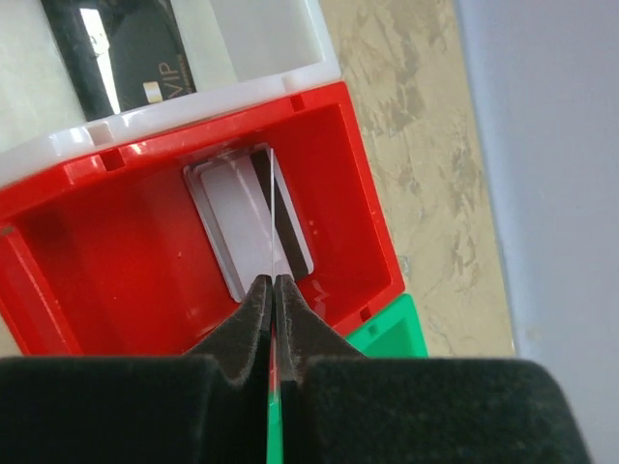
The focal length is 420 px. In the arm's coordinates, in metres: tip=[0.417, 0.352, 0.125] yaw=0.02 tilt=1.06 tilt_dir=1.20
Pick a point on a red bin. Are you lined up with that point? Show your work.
Red bin: pixel (103, 279)
Where the gripper would land if it went straight down: (170, 273)
Gap right in the picture ≈ -0.036 m
Gap up in the picture ≈ -0.002 m
Picture right, in the arm's axes = (cos(yaw), sin(yaw)) = (cos(0.02), sin(0.02)) = (1.000, 0.020)
Picture up, in the arm's axes = (-sin(yaw), cos(yaw)) = (-0.020, 1.000)
Move = gap right × picture right + gap up × picture up = -0.036 × (1.000, 0.020) + (-0.002) × (-0.020, 1.000) = (-0.036, -0.003) m
Goal = tip + move = (0.417, 0.352) + (-0.036, -0.003) = (0.381, 0.349) m
Distance to move = √((-0.036)² + (-0.003)²) = 0.036 m
Lined up (within 0.02 m)? 0.036 ≥ 0.02, so no
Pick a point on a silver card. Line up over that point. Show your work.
Silver card: pixel (243, 228)
Where the gripper would land if it went straight down: (170, 273)
Gap right in the picture ≈ 0.043 m
Gap up in the picture ≈ 0.027 m
Picture right, in the arm's axes = (cos(yaw), sin(yaw)) = (cos(0.02), sin(0.02)) = (1.000, 0.020)
Picture up, in the arm's axes = (-sin(yaw), cos(yaw)) = (-0.020, 1.000)
Move = gap right × picture right + gap up × picture up = 0.043 × (1.000, 0.020) + 0.027 × (-0.020, 1.000) = (0.042, 0.028) m
Goal = tip + move = (0.417, 0.352) + (0.042, 0.028) = (0.459, 0.380) m
Distance to move = √(0.042² + 0.028²) = 0.050 m
Already lined up (within 0.02 m)? 0.050 ≥ 0.02, so no
